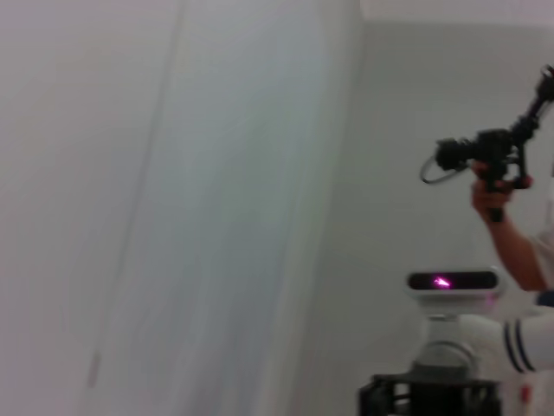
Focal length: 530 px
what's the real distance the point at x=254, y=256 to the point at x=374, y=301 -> 0.63 m
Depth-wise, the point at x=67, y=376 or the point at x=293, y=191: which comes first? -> the point at x=67, y=376
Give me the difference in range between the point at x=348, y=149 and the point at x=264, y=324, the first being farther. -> 0.43 m
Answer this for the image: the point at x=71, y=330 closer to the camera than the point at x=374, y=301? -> yes
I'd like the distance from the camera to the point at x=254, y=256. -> 1.14 m
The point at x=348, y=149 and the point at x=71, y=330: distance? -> 1.26 m
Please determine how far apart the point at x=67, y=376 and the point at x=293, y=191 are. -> 0.80 m
